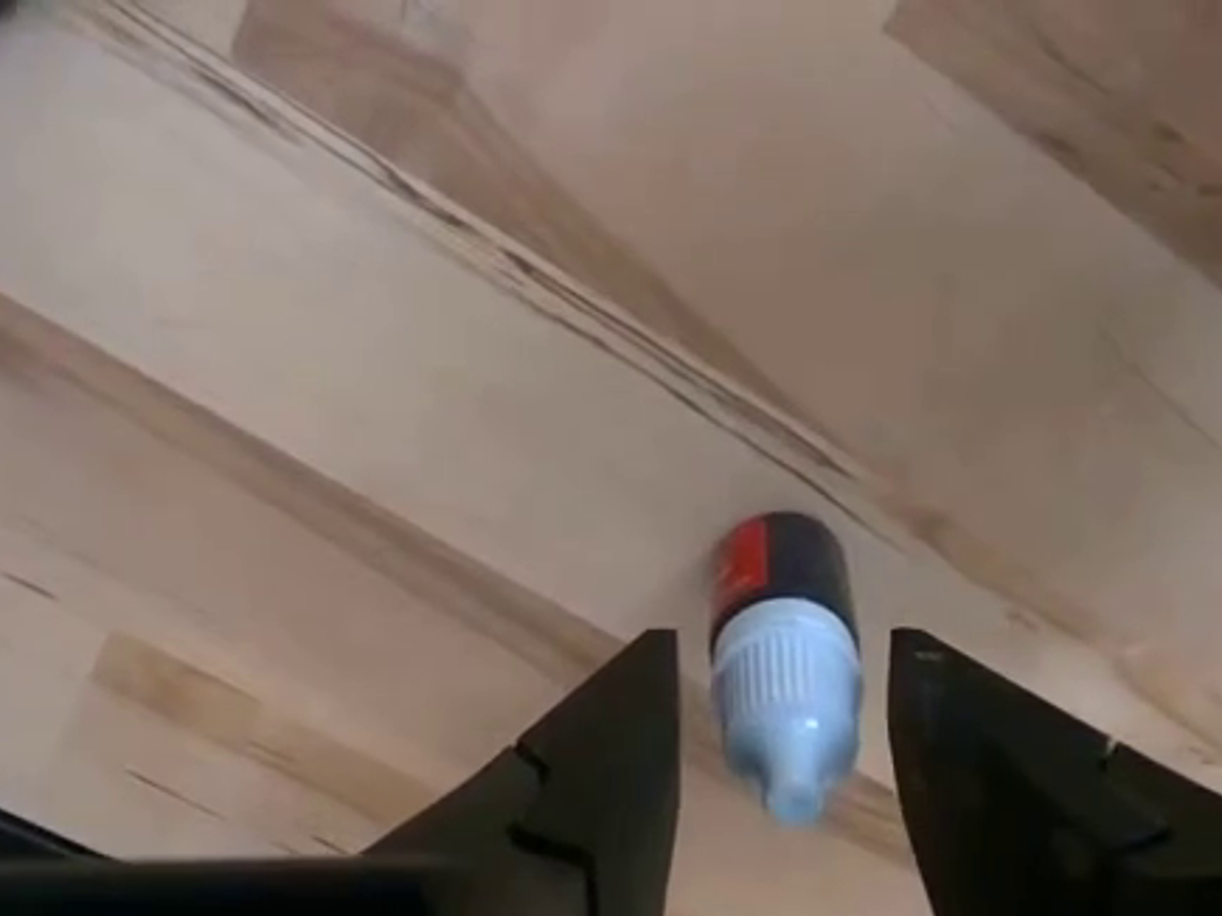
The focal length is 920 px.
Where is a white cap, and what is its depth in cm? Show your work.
Location: (787, 656)
Endpoints: (787, 599), (787, 821)
Size in pixels = 821 - 599 = 222 px
Physical size: about 2.4 cm
Distance = focal length * physical size / size in pixels = 920 * 2.4 / 222 = 9.9 cm
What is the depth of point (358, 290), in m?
0.118
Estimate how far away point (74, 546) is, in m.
0.137
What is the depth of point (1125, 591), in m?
0.131
